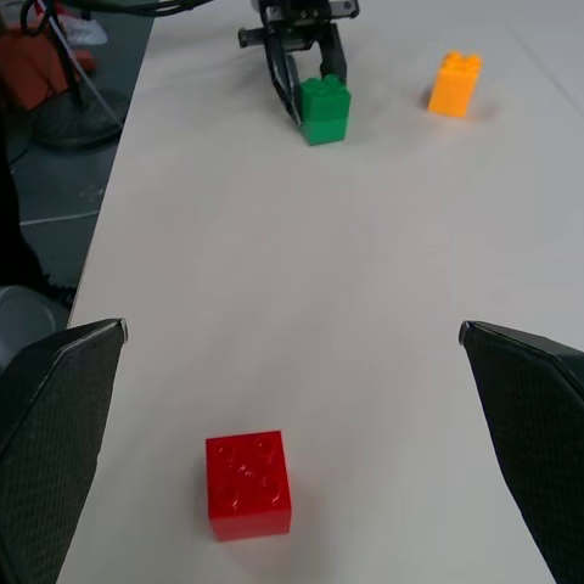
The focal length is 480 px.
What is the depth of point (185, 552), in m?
0.190
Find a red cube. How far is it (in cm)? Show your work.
Position in the image: (248, 483)
Edge pixels: (242, 435), (253, 538)
Span in the image = sqrt((253 - 242)^2 + (538 - 435)^2) = 104 px
Real span ≈ 4.0 cm
Distance = focal length * real span / span in the image = 480 * 4.0 / 104 = 18.5 cm
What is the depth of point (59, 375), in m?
0.070
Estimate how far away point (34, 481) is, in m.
0.062
